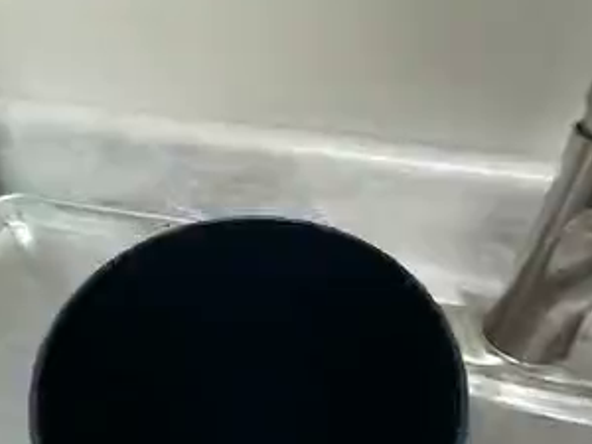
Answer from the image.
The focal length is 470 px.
Measured from the camera, the surface at column 194, row 115 is 42.7 cm away.
The surface at column 298, row 326 has a depth from the camera of 13.5 cm.
The distance of the surface at column 0, row 166 from the cup at column 247, row 366 is about 44.4 cm.
